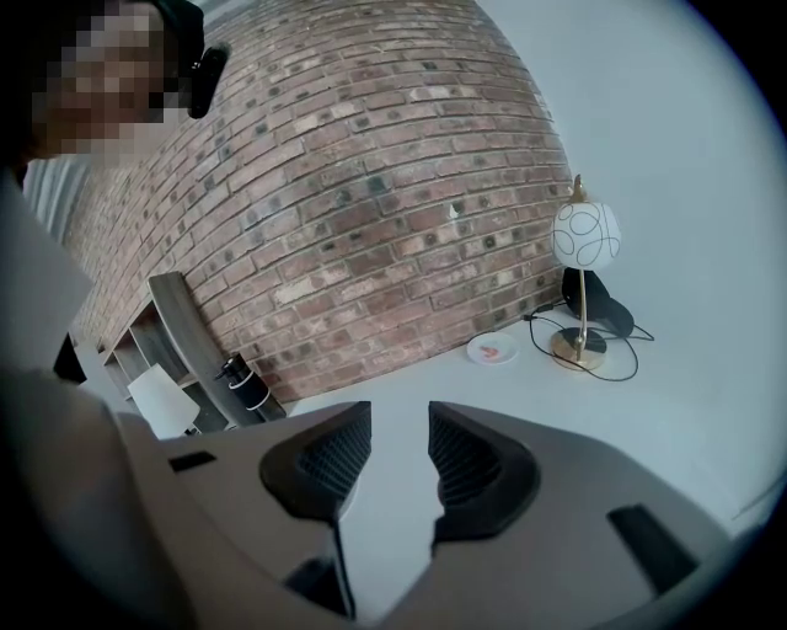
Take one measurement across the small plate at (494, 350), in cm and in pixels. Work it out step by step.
Physical span ≈ 14.8 cm
Edge pixels: (466, 349), (517, 349)
Span in pixels = 517 - 466 = 51 px
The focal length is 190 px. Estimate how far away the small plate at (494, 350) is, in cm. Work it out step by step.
Depth = focal length · physical span / span in pixels = 190 · 14.8 / 51 = 55.1 cm
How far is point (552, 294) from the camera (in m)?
0.581
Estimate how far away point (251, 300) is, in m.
0.458
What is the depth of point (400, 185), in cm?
41.9
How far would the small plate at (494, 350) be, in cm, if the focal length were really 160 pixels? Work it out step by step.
Depth = focal length · physical span / span in pixels = 160 · 14.8 / 51 = 46.4 cm
